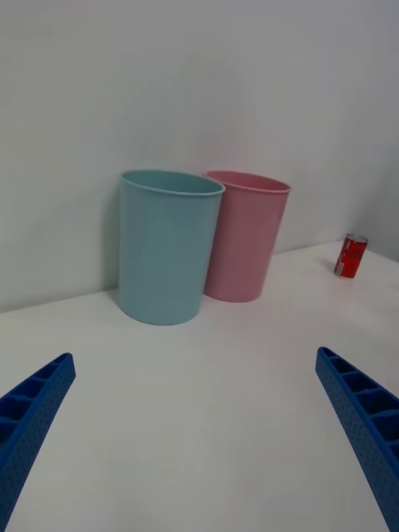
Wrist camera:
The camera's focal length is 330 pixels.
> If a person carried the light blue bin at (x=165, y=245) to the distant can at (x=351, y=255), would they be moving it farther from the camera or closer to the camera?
farther
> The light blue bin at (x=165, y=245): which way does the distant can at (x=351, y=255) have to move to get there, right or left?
left
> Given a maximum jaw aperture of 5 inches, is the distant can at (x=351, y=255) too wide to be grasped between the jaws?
no
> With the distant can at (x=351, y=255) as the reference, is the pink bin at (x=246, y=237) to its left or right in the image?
left
